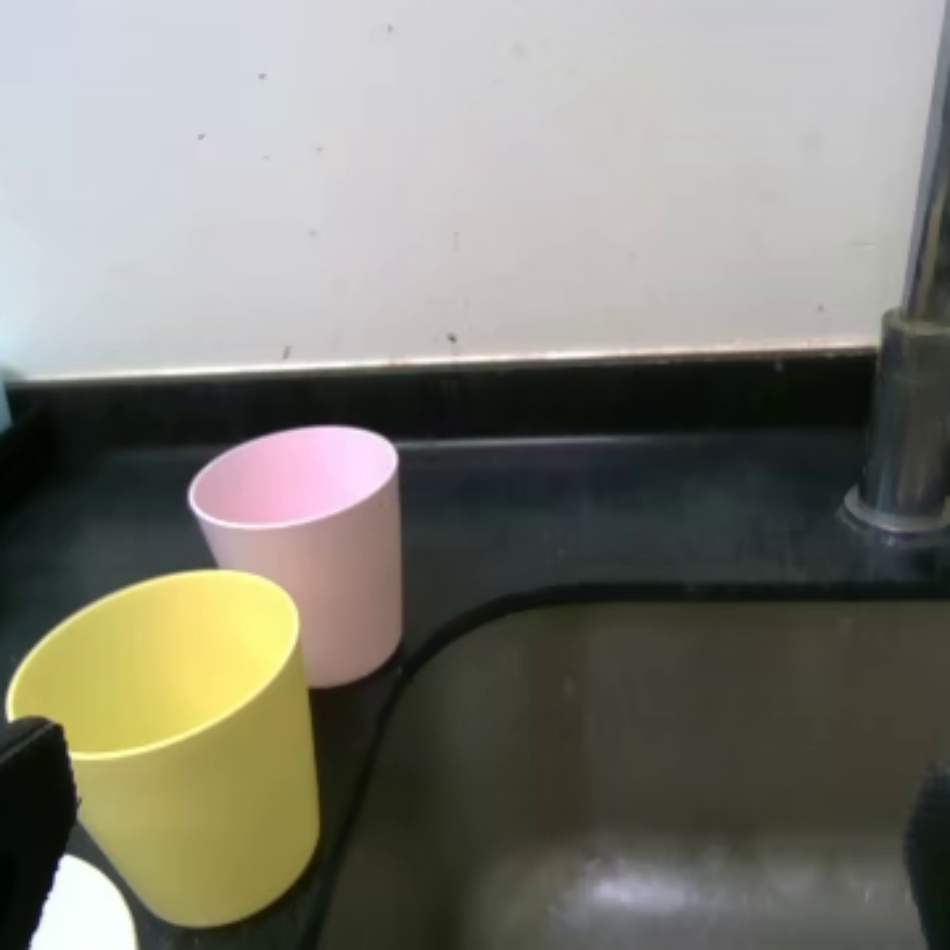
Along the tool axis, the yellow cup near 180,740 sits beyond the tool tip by 8.2 centimetres.
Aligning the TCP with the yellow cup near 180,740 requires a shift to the left.
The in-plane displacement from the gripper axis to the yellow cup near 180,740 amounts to 7.6 centimetres to the left and 7.6 centimetres down.
